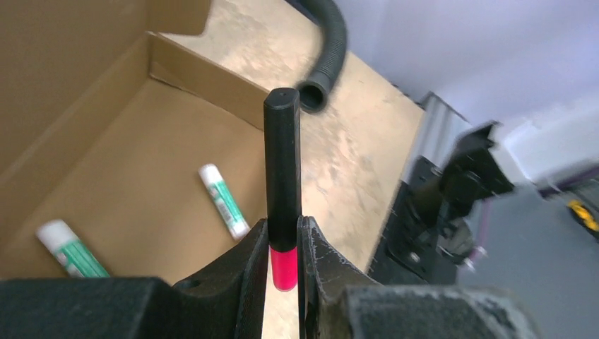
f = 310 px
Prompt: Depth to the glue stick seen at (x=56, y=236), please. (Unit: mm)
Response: ~238 mm

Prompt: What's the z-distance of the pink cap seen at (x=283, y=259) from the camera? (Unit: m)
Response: ~0.141 m

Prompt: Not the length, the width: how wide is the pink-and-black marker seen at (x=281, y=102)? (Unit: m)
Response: ~0.014 m

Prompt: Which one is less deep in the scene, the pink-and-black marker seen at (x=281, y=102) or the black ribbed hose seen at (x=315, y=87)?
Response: The pink-and-black marker

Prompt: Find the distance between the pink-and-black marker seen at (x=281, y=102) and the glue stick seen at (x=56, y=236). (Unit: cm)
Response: ~23.6 cm

